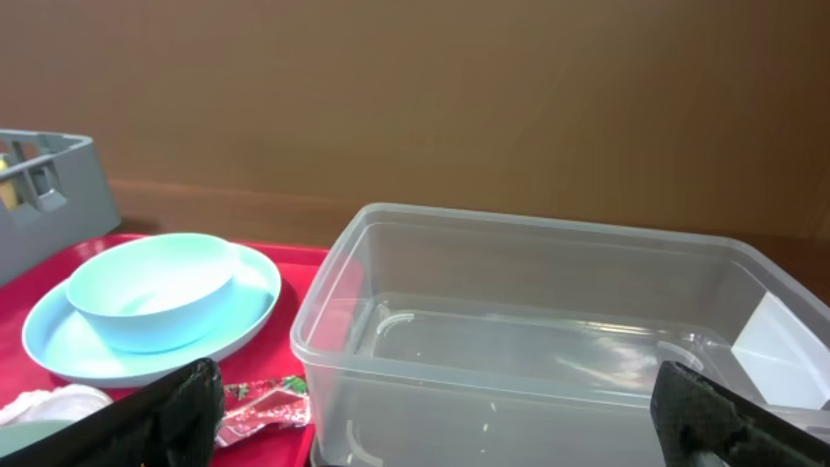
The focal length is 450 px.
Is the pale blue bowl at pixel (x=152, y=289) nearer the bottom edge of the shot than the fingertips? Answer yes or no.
no
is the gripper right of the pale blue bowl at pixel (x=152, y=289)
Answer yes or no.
yes
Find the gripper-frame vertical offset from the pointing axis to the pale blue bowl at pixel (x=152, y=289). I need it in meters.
down: 0.156 meters
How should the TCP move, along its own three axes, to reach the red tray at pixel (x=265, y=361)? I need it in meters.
left: 0.131 meters, down: 0.168 meters and forward: 0.188 meters
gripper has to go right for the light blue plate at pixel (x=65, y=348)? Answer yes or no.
no
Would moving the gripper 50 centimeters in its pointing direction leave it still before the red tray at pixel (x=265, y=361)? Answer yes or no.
no
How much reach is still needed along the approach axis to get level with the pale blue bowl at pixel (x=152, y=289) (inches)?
10.5 inches
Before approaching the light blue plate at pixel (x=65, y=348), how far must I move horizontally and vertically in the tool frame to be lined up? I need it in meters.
left: 0.275 meters and down: 0.153 meters
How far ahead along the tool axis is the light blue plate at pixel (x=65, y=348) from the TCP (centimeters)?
18.3 centimeters
